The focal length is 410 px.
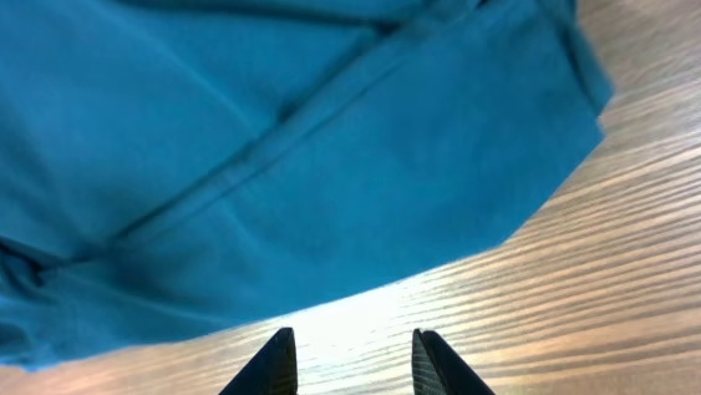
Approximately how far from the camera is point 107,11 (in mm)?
259

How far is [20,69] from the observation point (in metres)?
0.303

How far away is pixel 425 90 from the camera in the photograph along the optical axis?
0.741 feet

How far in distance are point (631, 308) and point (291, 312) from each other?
250 mm

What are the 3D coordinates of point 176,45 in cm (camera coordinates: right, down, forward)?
(-10.7, -9.4, 25.1)

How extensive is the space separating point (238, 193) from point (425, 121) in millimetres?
148

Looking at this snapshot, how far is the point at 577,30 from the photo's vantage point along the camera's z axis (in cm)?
18.4

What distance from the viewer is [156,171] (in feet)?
1.029

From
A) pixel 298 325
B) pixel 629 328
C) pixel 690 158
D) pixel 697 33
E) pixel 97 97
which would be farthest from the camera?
pixel 298 325

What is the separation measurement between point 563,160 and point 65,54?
332 millimetres

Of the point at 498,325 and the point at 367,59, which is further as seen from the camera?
the point at 498,325

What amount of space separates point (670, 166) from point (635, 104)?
4.1 cm

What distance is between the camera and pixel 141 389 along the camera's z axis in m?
0.485

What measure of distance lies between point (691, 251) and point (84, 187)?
441mm

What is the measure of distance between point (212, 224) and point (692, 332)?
0.344 m

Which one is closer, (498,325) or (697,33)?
(697,33)

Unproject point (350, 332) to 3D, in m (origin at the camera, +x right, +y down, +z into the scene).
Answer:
(0.000, 0.113, 0.338)

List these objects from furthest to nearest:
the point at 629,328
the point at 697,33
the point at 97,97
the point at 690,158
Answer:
the point at 97,97 > the point at 629,328 > the point at 690,158 > the point at 697,33

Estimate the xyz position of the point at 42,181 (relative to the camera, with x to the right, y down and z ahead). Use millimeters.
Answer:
(-266, -14, 355)

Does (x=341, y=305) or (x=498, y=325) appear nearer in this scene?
(x=498, y=325)

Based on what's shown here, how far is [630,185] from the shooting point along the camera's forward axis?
0.723 ft

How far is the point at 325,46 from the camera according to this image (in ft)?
0.764

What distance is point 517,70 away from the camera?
0.666 ft
